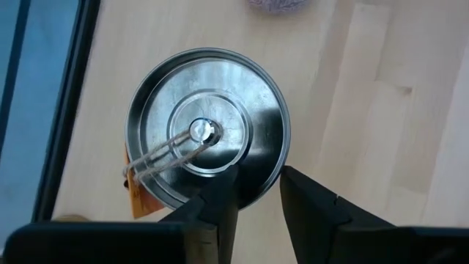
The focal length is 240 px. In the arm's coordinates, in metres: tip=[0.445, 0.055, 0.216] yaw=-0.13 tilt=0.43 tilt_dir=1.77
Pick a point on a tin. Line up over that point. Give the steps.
Tin: pixel (207, 138)
Where the gripper would land: (258, 175)
Gap right in the picture ≈ -0.019 m
Gap up in the picture ≈ 0.017 m
Picture right, in the arm's axes = (cos(yaw), sin(yaw)) = (cos(-0.13), sin(-0.13)) = (0.992, -0.130)
Picture up, in the arm's axes = (-sin(yaw), cos(yaw)) = (0.130, 0.992)
Move = gap right * picture right + gap up * picture up = -0.019 * (0.992, -0.130) + 0.017 * (0.130, 0.992) = (-0.017, 0.019) m
Target = tip + move = (0.445, 0.055) + (-0.017, 0.019) = (0.428, 0.074) m
Length of the move = sqrt((-0.017)^2 + 0.019^2) = 0.025 m
Already lined up (within 0.02 m)? 0.025 >= 0.02, so no
